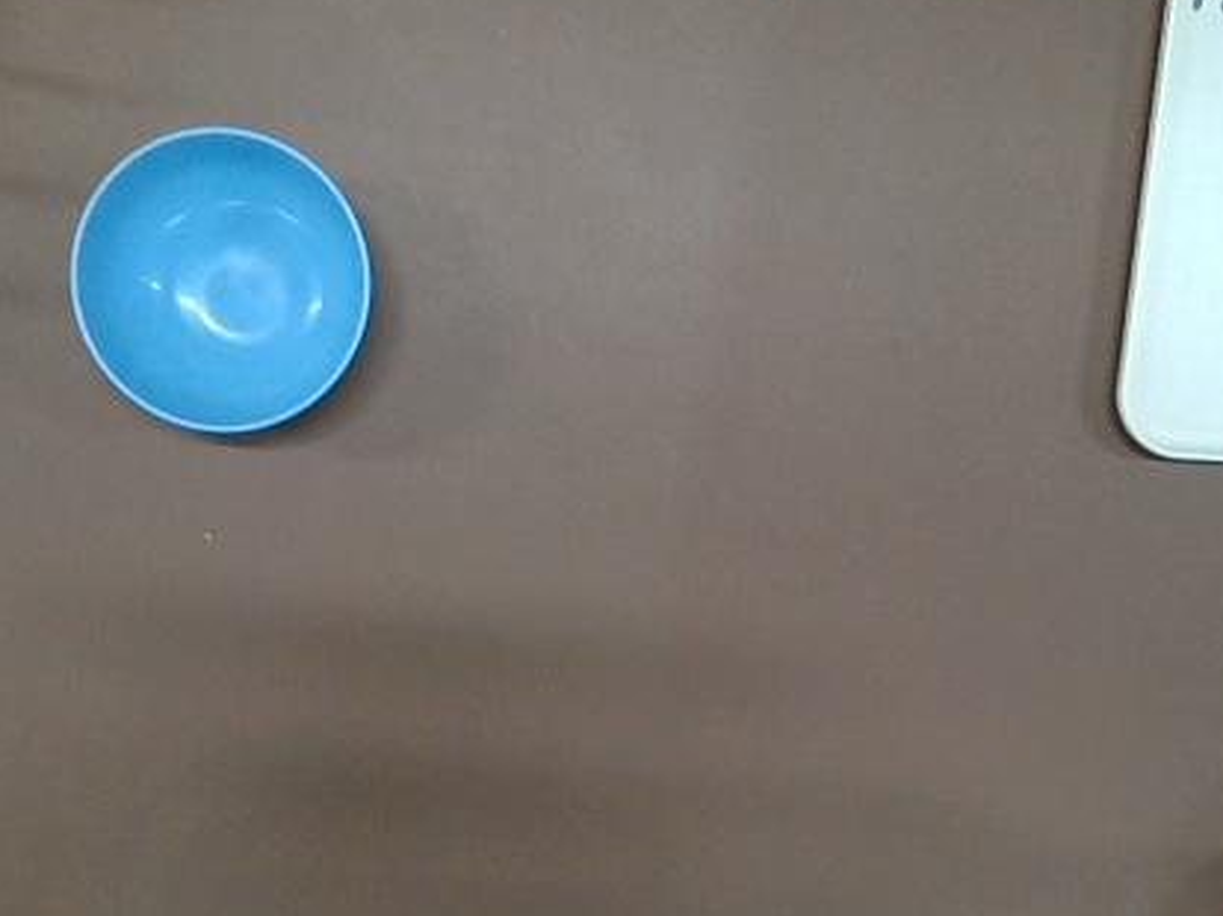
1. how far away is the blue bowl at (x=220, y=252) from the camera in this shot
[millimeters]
That's 545 millimeters.
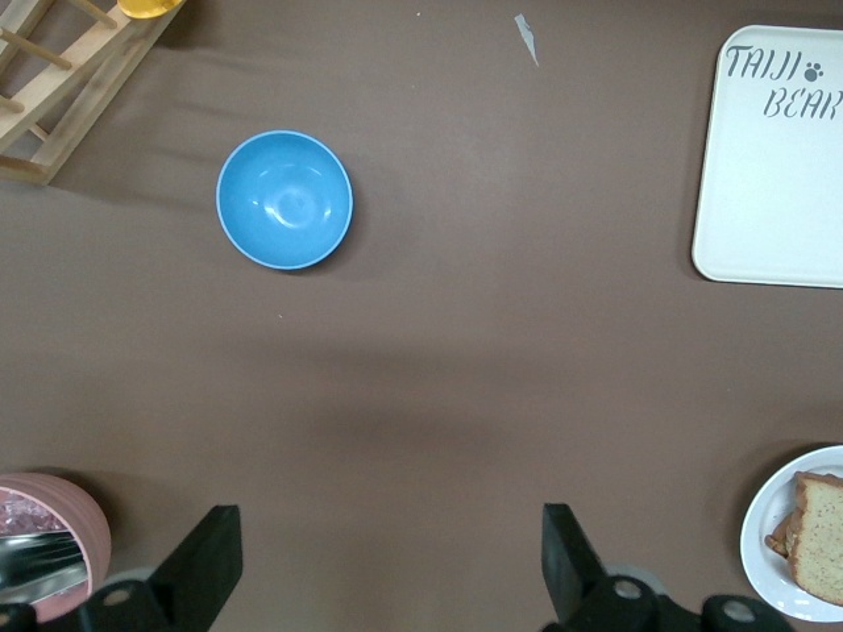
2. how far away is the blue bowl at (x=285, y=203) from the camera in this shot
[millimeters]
That's 540 millimeters.
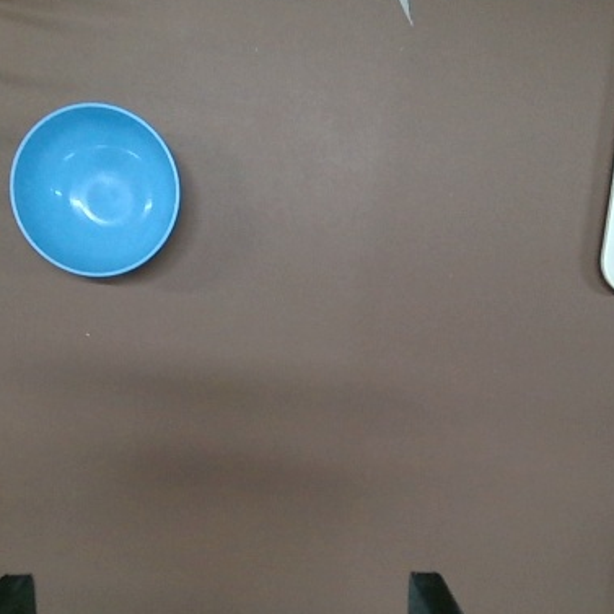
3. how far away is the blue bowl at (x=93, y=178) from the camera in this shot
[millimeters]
That's 532 millimeters.
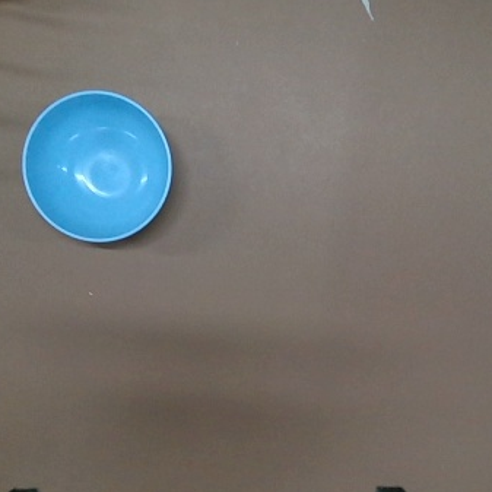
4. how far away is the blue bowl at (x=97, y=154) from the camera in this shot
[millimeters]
That's 542 millimeters.
